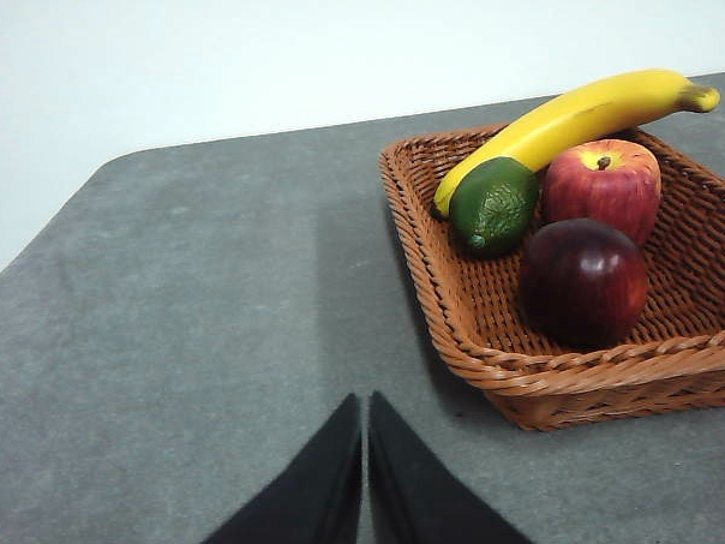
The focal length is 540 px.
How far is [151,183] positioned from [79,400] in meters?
0.348

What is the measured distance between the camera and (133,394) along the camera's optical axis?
0.311m

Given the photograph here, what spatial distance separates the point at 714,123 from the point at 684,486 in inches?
19.05

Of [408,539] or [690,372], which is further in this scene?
[690,372]

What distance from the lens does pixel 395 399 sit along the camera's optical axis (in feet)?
0.939

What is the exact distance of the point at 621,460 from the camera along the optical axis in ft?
0.789

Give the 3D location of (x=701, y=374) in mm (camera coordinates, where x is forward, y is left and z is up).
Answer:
(205, -127, -38)

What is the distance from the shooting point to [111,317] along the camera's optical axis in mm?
382

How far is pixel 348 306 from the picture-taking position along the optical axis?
36.2 centimetres

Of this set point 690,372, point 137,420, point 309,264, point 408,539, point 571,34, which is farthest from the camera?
point 571,34

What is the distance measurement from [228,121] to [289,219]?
0.896 ft

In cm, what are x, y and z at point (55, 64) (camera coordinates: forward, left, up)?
(63.8, 35.5, 24.0)

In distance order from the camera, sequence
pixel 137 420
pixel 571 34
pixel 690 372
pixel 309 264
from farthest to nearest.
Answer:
pixel 571 34, pixel 309 264, pixel 137 420, pixel 690 372

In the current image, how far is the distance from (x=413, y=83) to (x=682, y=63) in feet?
1.171

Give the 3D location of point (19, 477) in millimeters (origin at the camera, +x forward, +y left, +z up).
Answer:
(269, 169, -101)

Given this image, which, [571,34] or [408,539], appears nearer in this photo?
[408,539]

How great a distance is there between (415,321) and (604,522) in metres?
0.156

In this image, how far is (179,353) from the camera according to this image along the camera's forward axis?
0.338 metres

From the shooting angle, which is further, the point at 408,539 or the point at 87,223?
the point at 87,223

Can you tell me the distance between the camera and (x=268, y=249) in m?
0.443

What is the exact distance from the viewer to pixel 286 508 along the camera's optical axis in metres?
0.077

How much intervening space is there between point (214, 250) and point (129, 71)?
334mm

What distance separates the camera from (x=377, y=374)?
30.4 centimetres
